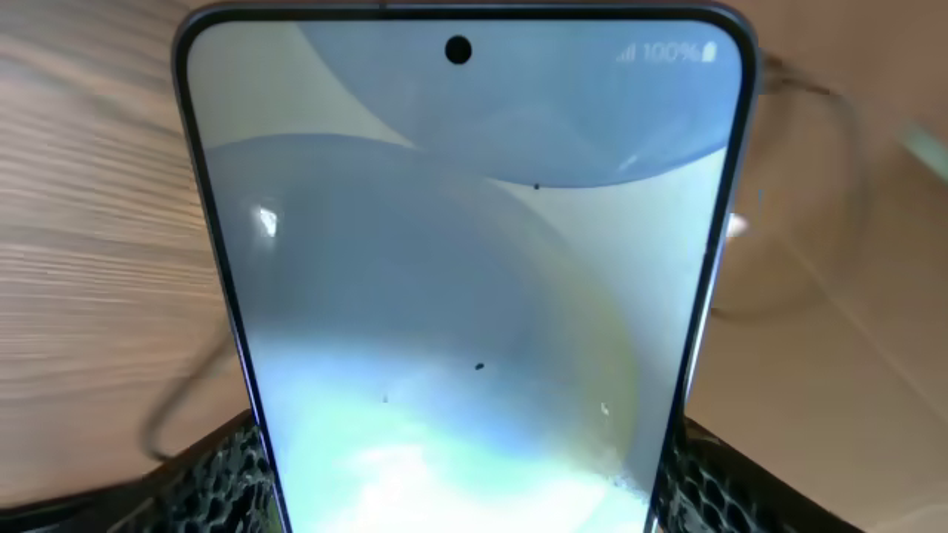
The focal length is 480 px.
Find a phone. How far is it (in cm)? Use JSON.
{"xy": [465, 160], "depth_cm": 6.5}
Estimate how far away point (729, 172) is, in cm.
6.4
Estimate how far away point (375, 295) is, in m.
0.074
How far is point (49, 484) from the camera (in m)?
0.335
